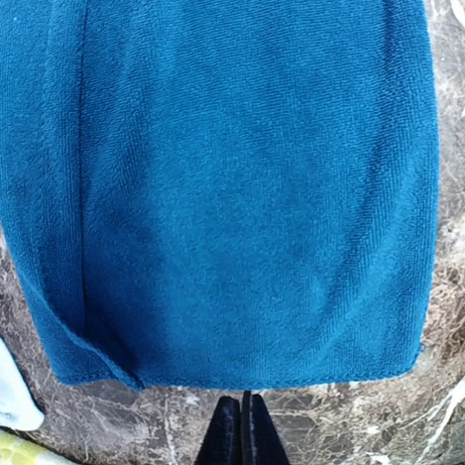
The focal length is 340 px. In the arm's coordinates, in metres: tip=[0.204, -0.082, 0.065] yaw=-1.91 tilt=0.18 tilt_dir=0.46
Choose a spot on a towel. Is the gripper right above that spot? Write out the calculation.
Towel: pixel (214, 158)
Going straight down, the gripper lands at: (256, 321)
Offset right in the image: about -0.015 m
Offset up in the image: about 0.068 m
Image right, in the arm's axes = (cos(yaw), sin(yaw)) = (cos(-1.91), sin(-1.91)) = (-0.333, -0.943)
Image up, in the arm's axes = (-sin(yaw), cos(yaw)) = (0.943, -0.333)
Move = offset right * image right + offset up * image up = -0.015 * (-0.333, -0.943) + 0.068 * (0.943, -0.333) = (0.069, -0.008) m
New position = tip + move = (0.204, -0.082) + (0.069, -0.008) = (0.273, -0.090) m
Length of the move = sqrt(0.069^2 + (-0.008)^2) = 0.069 m
Lined up (within 0.02 m)? 0.069 >= 0.02, so no
